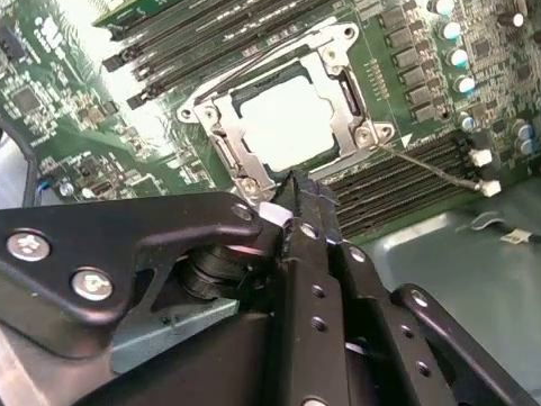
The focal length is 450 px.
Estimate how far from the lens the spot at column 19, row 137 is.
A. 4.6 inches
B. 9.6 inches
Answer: B
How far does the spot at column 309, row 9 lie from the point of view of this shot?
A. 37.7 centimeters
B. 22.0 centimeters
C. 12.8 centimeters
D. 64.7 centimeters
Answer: B
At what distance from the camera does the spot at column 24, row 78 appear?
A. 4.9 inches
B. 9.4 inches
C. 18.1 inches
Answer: B
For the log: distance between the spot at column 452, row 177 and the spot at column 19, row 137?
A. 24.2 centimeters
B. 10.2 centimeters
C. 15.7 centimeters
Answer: A
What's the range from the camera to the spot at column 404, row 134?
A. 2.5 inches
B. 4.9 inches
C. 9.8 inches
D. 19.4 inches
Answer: C
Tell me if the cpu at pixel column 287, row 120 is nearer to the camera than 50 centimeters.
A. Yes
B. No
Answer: A
